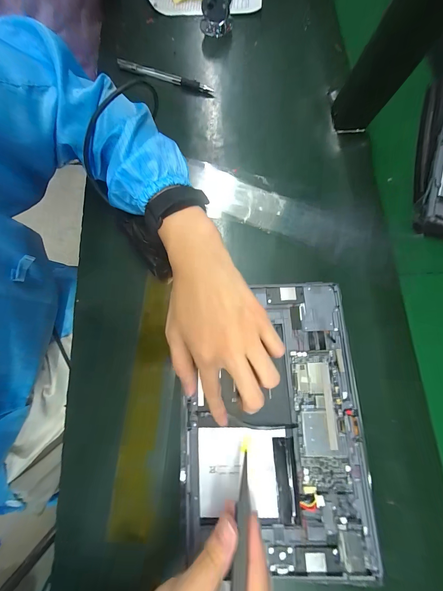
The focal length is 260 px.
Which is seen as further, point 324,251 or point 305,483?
point 324,251

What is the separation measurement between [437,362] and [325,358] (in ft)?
0.690

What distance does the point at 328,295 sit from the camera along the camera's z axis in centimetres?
28.5

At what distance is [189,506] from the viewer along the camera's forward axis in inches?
10.07

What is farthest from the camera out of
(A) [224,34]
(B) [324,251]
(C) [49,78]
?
(A) [224,34]

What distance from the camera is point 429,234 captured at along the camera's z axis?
0.339 metres

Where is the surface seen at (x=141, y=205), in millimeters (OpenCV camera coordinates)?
(-82, -94, 245)

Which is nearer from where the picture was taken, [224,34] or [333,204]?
[333,204]

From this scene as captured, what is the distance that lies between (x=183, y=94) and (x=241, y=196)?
203 millimetres

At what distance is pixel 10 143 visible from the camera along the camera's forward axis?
0.189 m

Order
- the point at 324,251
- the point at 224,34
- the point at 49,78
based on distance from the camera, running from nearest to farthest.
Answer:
the point at 49,78, the point at 324,251, the point at 224,34

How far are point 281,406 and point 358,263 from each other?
19.0 cm

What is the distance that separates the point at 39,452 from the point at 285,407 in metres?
0.322

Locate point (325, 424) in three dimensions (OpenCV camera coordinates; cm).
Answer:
(9.9, 12.1, 27.1)

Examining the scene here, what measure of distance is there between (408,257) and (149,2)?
59.7cm

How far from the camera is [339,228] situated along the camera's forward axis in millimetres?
327

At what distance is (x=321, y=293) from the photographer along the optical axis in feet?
0.933

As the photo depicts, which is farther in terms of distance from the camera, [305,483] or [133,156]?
[305,483]

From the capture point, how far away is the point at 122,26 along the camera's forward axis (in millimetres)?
386

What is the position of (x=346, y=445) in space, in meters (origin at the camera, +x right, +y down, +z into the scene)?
(0.116, 0.138, 0.268)

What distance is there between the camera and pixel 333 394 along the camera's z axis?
0.902ft

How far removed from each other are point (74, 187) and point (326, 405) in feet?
4.012

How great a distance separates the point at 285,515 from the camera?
10.26 inches
